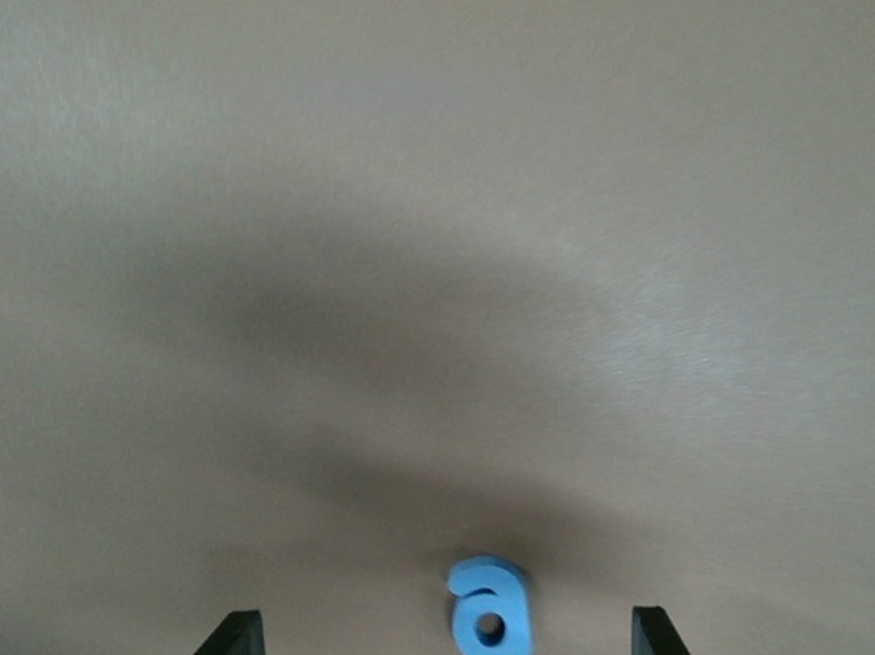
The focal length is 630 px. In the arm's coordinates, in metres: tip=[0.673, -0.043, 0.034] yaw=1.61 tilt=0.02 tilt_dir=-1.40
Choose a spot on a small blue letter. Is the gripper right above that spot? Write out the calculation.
Small blue letter: at (489, 586)
Where the gripper would land: (455, 571)
Error right in the image ≈ 0.010 m
Error up in the image ≈ -0.004 m
Image right, in the arm's axes = (cos(yaw), sin(yaw)) = (cos(1.61), sin(1.61)) = (-0.039, 0.999)
Image up, in the arm's axes = (-sin(yaw), cos(yaw)) = (-0.999, -0.039)
Move = error right * image right + error up * image up = 0.010 * (-0.039, 0.999) + (-0.004) * (-0.999, -0.039) = (0.004, 0.010) m
New position = tip + move = (0.673, -0.043) + (0.004, 0.010) = (0.677, -0.033) m
Distance to move = sqrt(0.004^2 + 0.010^2) = 0.011 m
Lined up (within 0.02 m)? 0.011 < 0.02, so yes
